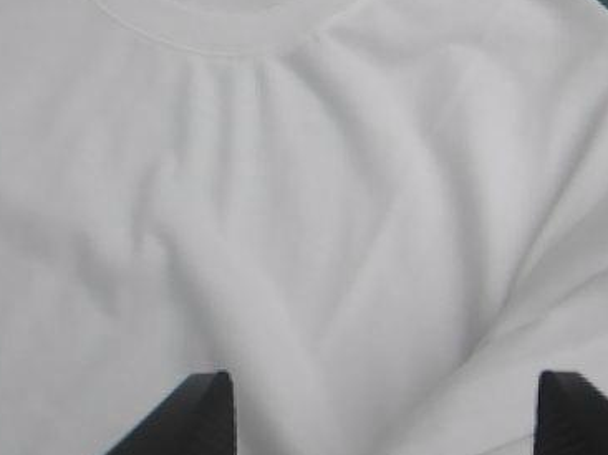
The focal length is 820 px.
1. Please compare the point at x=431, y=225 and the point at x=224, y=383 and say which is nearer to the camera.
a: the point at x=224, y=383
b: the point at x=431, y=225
a
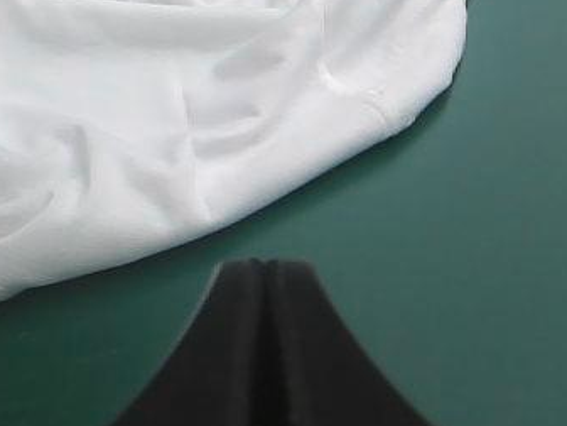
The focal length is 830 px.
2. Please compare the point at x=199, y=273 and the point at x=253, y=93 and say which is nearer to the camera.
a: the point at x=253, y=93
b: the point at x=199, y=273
b
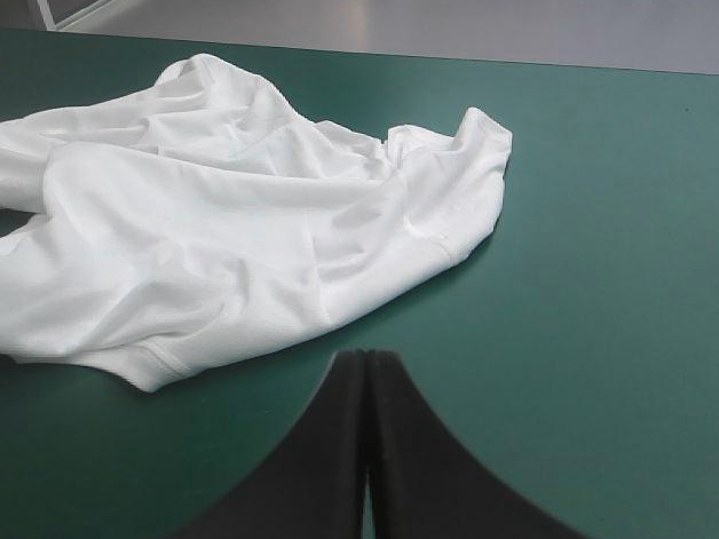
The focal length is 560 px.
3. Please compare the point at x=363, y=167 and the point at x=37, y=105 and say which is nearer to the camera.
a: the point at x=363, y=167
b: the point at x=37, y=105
a
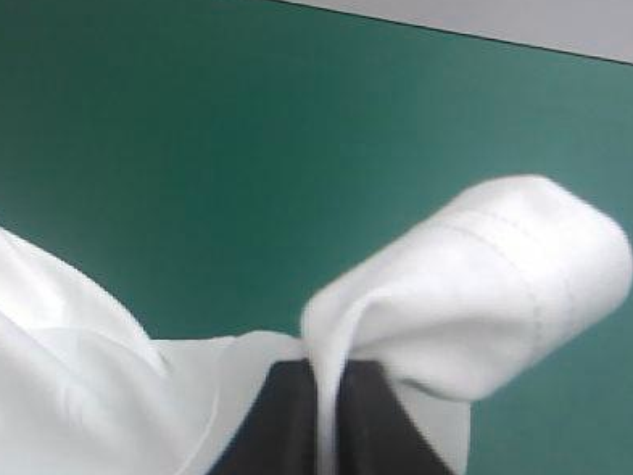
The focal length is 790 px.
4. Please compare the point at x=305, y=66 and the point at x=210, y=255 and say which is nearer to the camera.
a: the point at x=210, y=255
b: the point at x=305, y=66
a
